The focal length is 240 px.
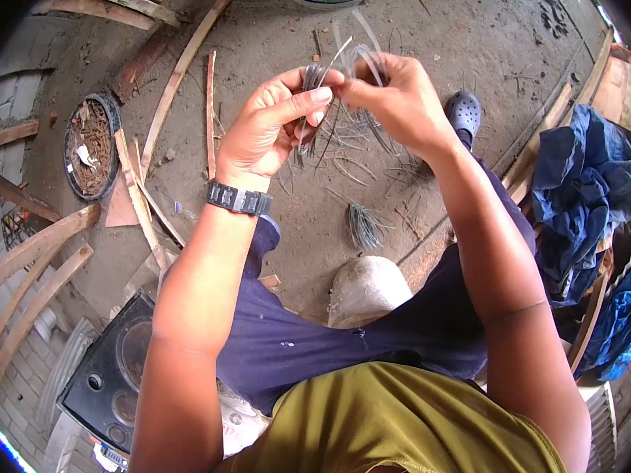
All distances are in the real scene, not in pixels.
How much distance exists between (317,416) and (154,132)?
0.943 m

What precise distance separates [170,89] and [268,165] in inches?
28.62

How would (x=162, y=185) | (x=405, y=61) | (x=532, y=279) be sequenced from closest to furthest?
(x=405, y=61)
(x=532, y=279)
(x=162, y=185)

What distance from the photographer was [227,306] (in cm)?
26.7

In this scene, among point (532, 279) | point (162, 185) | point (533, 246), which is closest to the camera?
point (532, 279)

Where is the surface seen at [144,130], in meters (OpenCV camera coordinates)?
(-0.644, -0.402, 0.682)

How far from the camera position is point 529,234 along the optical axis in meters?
0.271

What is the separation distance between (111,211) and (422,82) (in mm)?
1216

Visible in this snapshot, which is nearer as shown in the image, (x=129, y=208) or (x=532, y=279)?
(x=532, y=279)

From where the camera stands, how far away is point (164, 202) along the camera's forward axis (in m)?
0.800

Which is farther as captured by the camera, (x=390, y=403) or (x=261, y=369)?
(x=261, y=369)

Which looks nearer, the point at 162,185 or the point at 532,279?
the point at 532,279

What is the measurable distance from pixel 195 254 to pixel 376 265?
0.640 m

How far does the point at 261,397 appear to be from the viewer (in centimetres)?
34.8

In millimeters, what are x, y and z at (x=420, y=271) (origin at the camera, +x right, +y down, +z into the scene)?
(401, 133, 865)

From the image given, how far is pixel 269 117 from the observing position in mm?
193

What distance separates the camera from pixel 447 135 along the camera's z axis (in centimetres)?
18.7

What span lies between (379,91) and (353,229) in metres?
0.621

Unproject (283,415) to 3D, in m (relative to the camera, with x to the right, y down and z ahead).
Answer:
(-0.038, 0.206, 0.223)

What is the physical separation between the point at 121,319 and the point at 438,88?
155.1cm

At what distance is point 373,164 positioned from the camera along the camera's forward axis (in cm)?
72.5

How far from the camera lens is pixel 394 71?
0.180 m

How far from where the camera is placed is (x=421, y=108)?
0.178 metres
